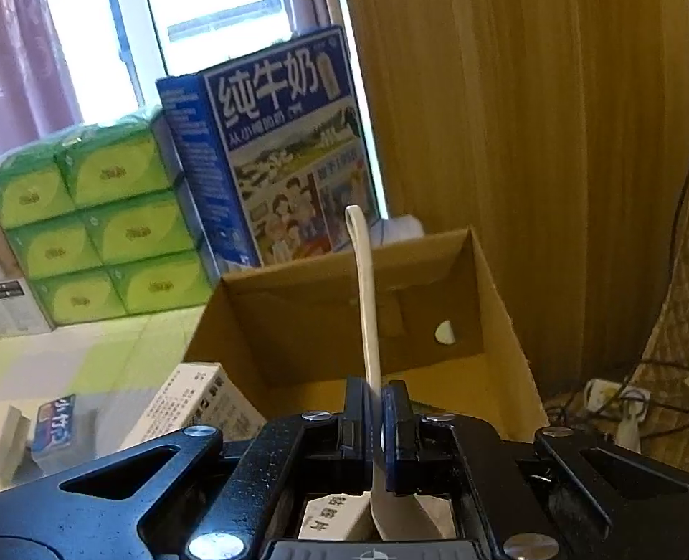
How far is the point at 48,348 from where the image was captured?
647 millimetres

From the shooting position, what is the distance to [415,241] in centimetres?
41.1

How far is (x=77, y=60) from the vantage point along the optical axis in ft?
4.56

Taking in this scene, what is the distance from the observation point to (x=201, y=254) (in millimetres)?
624

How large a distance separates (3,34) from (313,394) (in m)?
1.54

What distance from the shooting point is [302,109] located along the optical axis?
602 mm

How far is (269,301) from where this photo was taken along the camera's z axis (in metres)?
0.44

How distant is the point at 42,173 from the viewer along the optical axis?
0.56 meters

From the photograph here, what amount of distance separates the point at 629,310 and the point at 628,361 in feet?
0.39

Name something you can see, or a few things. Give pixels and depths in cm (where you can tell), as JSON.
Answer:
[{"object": "medicine box", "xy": [192, 406], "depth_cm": 19.3}, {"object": "white spoon", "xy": [368, 299]}]

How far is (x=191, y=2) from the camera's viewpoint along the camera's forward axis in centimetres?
166.1

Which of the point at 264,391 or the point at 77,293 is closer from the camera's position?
the point at 264,391

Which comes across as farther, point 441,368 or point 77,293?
point 77,293

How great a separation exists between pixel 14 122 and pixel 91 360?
1.25 metres

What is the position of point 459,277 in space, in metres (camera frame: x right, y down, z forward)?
(0.093, -0.002, 0.425)

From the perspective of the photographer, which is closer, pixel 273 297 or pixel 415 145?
pixel 273 297

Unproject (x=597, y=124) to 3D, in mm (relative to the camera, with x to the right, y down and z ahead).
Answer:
(357, -220, 679)

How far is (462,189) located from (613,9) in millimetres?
338
